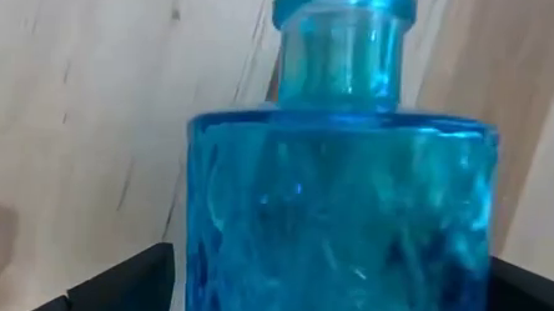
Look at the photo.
Is the fingertip distance to the teal bottle-shaped vase shorter than 80 millimetres?
Answer:
yes
